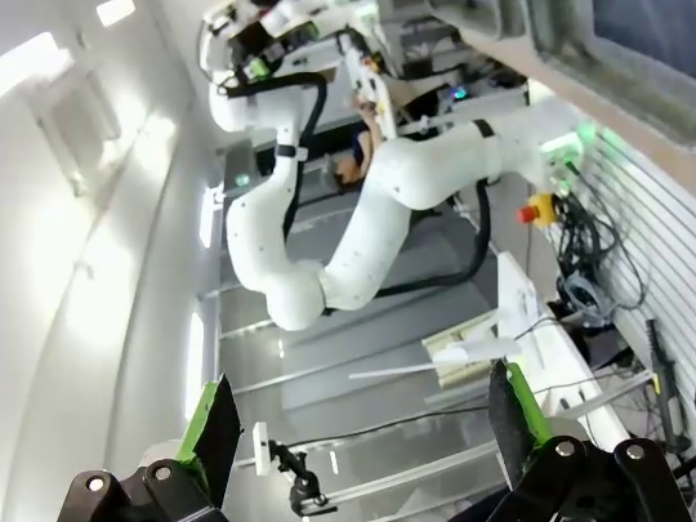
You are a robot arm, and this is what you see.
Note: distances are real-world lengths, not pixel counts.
Q1. I'd like to know the distance between the spot at pixel (77,128) and the spot at pixel (355,23).
A1. 1.93 m.

Q2. between the spot at pixel (230,159) and the spot at pixel (183,518) which is further from camera
A2. The spot at pixel (230,159).

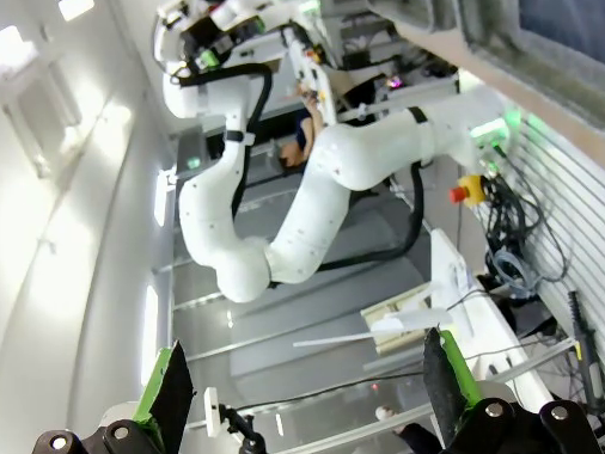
Q3. I'd like to know the distance between the spot at pixel (40,145) and the spot at pixel (162,121).
A3. 3.60 m.

Q4. between the spot at pixel (291,312) and the spot at pixel (566,327) which is further from camera
A4. The spot at pixel (291,312).

